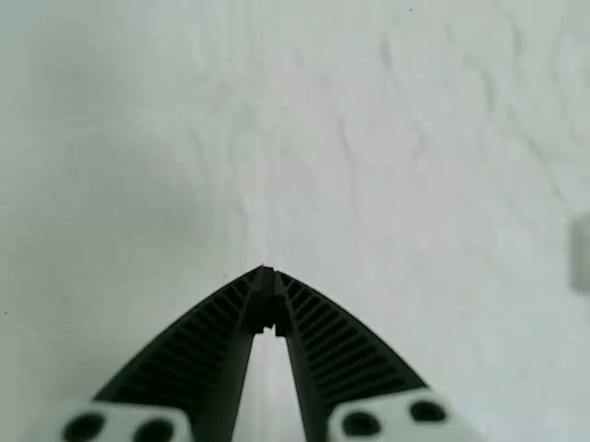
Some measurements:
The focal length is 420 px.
[request] From the camera's viewpoint, is the point at <380, 280> closer in than the point at <37, 402>?
[reply] yes
[request] Is the point at <127, 91> or the point at <557, 425> the nearer one?
[reply] the point at <557, 425>
[request] Give me the depth of the point at <420, 196>. A rough figure will do.
[reply] ~18 centimeters
[request] How much further away from here is the point at <115, 38> than the point at <548, 356>? A rough figure will do.
[reply] ~3 centimeters
